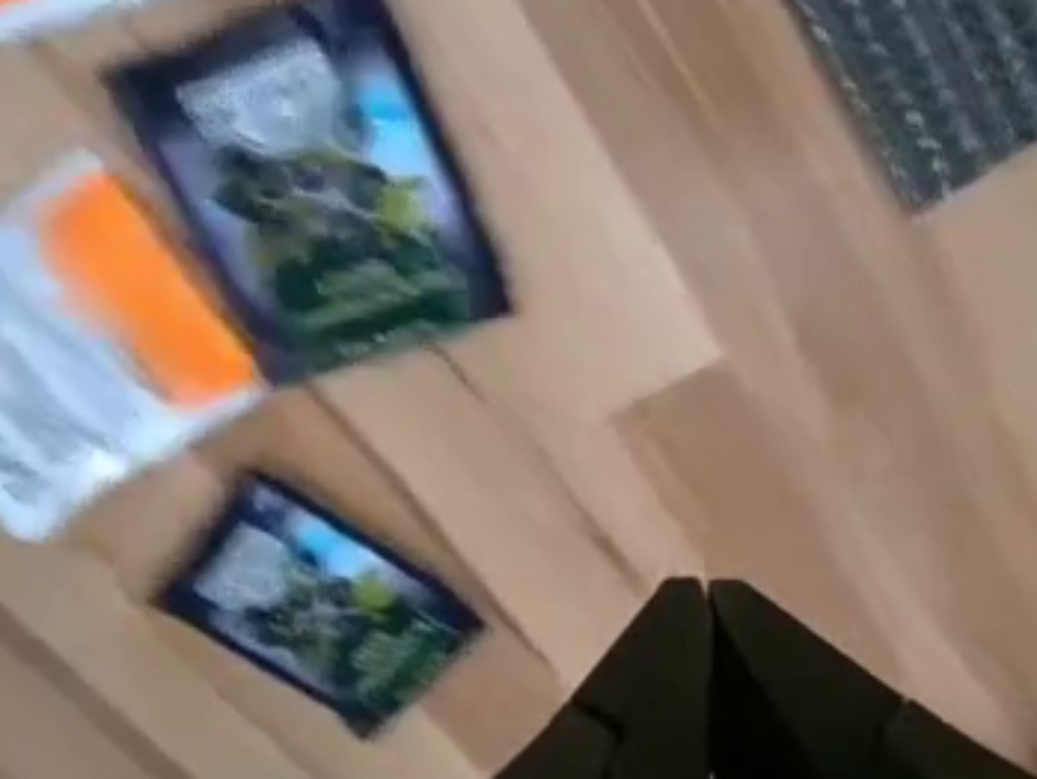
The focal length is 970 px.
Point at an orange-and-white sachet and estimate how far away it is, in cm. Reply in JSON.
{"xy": [60, 331], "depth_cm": 22.3}
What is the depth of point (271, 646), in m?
0.27
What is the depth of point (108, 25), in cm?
19.3
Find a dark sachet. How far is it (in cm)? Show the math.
Pixel: (325, 179)
Edge pixels: (235, 19), (386, 353)
Size in pixels = sqrt((386 - 235)**2 + (353 - 19)**2) = 367 px
True size ~ 7.4 cm
Depth = focal length * true size / size in pixels = 970 * 7.4 / 367 = 19.6 cm
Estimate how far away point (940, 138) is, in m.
0.19
